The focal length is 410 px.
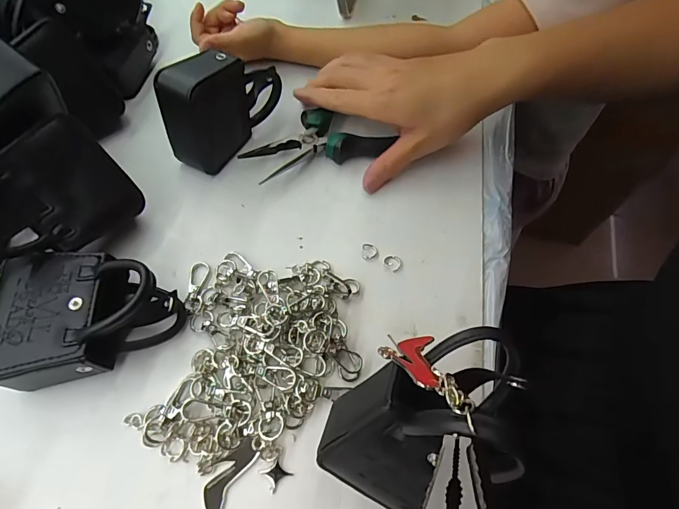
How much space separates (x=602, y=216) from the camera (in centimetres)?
116.9

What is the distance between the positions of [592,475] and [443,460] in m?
0.19

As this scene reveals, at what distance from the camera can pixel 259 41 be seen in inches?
14.86

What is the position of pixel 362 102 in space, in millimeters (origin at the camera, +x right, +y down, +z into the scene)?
(18, -119, 322)

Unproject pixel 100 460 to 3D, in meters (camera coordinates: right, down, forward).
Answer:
(-0.133, 0.115, 0.230)

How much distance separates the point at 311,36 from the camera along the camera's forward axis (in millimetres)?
390

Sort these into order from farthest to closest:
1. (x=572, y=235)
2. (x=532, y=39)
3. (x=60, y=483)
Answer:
1. (x=572, y=235)
2. (x=532, y=39)
3. (x=60, y=483)

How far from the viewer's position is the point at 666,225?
133.2cm

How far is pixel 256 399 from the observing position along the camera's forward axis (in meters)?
0.24

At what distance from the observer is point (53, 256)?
248 millimetres

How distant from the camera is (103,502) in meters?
0.22

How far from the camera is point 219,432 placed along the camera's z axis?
233 millimetres

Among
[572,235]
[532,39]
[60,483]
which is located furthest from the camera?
[572,235]

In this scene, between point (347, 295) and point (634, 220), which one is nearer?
point (347, 295)

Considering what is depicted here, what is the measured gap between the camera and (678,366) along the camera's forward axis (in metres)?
0.27

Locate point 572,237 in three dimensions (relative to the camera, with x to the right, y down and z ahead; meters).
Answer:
(0.711, -0.053, 1.256)

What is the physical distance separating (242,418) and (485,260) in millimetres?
202

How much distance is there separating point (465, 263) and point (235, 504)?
0.21m

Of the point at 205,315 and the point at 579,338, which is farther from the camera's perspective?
the point at 579,338

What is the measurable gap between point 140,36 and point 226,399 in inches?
12.82

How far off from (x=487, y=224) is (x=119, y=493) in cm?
29.9

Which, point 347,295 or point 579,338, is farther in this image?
point 579,338

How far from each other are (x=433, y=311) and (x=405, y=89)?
16.2cm
